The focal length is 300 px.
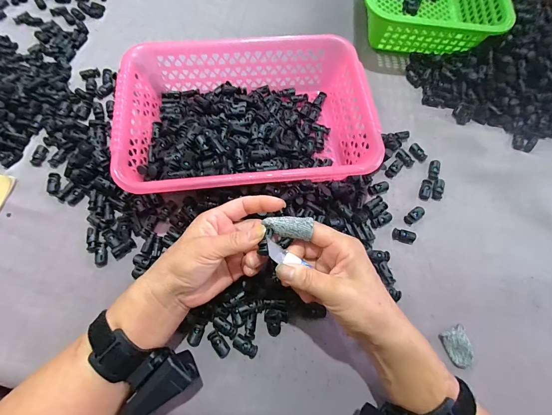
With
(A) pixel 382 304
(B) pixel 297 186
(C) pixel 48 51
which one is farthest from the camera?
(C) pixel 48 51

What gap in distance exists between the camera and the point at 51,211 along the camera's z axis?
0.382 meters

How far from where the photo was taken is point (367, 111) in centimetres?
37.1

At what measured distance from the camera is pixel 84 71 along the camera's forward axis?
0.461 meters

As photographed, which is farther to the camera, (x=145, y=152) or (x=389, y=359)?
(x=145, y=152)

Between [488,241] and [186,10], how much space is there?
608 millimetres

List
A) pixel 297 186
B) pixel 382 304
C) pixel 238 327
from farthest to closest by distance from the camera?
pixel 297 186 → pixel 238 327 → pixel 382 304

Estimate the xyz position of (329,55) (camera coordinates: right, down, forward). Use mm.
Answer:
(76, -216, 428)

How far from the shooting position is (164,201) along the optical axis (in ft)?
1.283

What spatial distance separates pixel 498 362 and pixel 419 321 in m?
0.095

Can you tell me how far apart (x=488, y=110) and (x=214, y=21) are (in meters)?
0.471

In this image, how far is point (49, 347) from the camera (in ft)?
1.064

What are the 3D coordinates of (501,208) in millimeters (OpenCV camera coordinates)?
(311, 1, 414)

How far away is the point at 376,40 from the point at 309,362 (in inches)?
19.35

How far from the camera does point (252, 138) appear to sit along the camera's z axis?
383 millimetres

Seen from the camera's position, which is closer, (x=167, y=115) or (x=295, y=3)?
(x=167, y=115)

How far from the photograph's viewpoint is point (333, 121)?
44.7cm

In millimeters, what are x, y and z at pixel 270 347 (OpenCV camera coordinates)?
(-6, 156, 334)

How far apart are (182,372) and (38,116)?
0.407 metres

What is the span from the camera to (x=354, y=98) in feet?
1.312

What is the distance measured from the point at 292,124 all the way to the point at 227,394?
0.340 metres

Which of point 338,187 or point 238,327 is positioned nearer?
point 238,327

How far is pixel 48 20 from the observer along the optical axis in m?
0.530
